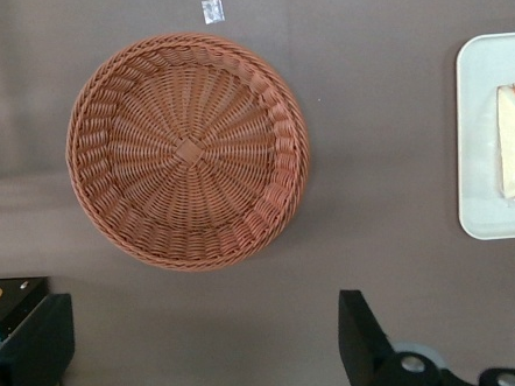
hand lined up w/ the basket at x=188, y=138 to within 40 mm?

no

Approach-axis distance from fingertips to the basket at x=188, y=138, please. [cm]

The remaining forward travel before the fingers are even with the basket at x=188, y=138 is 42.6 cm.

